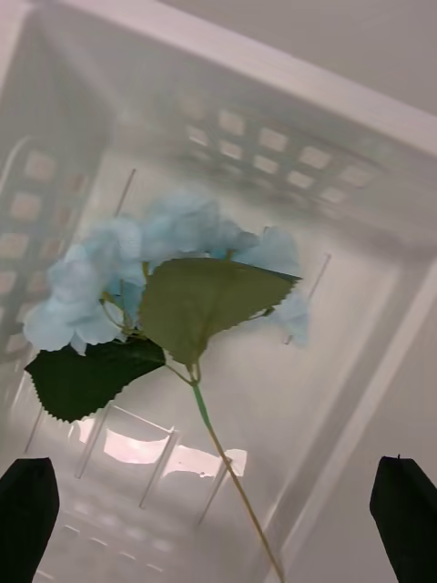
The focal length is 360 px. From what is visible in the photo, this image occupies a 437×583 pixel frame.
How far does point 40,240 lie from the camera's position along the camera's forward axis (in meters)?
0.244

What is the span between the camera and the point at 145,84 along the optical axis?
0.191 m

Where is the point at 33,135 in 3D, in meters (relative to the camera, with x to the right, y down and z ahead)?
(-0.101, -0.086, 0.195)

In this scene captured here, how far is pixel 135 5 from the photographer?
0.151 metres

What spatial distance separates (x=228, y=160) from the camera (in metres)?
0.237

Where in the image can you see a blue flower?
(172, 264)

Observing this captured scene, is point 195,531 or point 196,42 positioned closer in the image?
point 196,42

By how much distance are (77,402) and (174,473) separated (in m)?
0.102

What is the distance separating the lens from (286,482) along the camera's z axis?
0.287 meters

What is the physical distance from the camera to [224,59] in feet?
0.491

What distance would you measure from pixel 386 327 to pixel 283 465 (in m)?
0.137

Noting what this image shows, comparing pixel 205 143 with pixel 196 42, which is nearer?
pixel 196 42

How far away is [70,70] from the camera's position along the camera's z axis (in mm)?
194

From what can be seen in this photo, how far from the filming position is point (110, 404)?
29.3 cm

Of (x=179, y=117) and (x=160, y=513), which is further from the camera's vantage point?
(x=160, y=513)

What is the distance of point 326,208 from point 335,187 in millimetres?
31

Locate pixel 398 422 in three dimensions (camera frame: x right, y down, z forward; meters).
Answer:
(0.144, 0.103, 0.280)

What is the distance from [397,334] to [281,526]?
0.173 metres
